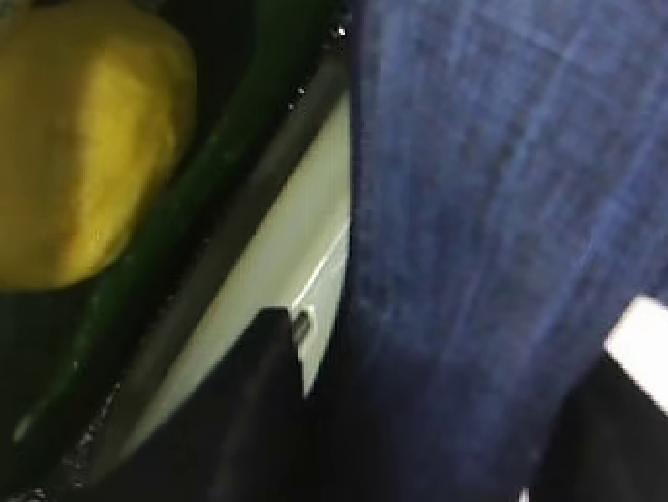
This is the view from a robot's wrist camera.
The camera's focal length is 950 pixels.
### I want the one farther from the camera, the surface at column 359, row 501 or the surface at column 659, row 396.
surface at column 659, row 396

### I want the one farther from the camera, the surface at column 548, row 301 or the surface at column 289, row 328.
surface at column 289, row 328

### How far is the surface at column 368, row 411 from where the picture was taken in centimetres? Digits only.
10.1

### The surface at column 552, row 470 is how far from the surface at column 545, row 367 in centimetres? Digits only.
1.3

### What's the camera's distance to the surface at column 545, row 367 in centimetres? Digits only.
9.3

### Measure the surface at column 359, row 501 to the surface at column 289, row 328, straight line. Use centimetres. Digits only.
2.1

